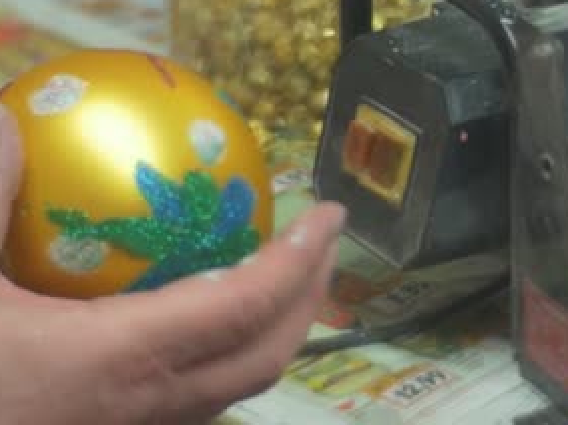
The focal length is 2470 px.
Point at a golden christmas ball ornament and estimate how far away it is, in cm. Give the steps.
Location: (129, 177)
Endpoints: (25, 165), (271, 193)
Size in pixels = √((271 − 25)² + (193 − 165)²) = 248 px
Actual size ≈ 8.0 cm
Depth = focal length × actual size / size in pixels = 2470 × 8.0 / 248 = 79.7 cm
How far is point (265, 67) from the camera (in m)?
1.02
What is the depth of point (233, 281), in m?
0.77
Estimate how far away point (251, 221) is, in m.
0.81
